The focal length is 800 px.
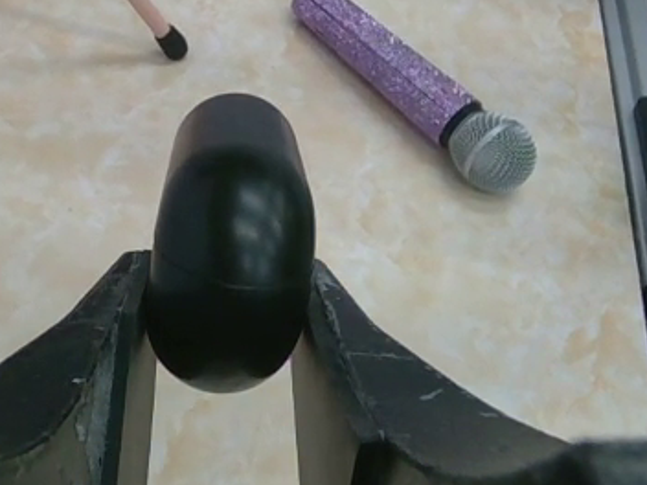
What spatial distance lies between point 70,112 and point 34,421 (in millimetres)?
522

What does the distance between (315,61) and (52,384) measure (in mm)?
568

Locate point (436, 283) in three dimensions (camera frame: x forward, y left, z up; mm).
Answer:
(512, -68, -25)

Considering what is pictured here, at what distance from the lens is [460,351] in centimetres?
48.4

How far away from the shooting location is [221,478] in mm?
416

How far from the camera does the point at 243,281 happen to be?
0.365 feet

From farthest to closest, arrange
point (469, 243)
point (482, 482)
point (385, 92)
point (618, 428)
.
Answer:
point (385, 92)
point (469, 243)
point (618, 428)
point (482, 482)

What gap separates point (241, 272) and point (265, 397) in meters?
0.347

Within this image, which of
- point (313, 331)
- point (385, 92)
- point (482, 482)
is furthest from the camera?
point (385, 92)

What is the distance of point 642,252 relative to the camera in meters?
0.552

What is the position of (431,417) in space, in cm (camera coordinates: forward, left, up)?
(8.0, -1.0, -1.7)

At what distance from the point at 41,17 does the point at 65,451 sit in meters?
0.625

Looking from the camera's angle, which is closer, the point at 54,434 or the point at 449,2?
the point at 54,434

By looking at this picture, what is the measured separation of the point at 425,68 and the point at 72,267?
283 millimetres

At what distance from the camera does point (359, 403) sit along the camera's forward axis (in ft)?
0.274

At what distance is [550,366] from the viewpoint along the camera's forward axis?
488mm

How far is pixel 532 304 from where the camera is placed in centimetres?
51.3

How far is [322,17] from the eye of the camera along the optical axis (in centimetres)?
62.3

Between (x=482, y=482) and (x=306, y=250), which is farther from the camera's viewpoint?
(x=306, y=250)

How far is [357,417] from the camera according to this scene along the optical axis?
0.080 metres

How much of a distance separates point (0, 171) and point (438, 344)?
30.5 cm

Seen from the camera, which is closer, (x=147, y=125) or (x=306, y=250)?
(x=306, y=250)

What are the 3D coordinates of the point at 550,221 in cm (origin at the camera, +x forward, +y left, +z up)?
(55.7, -15.0, 1.5)
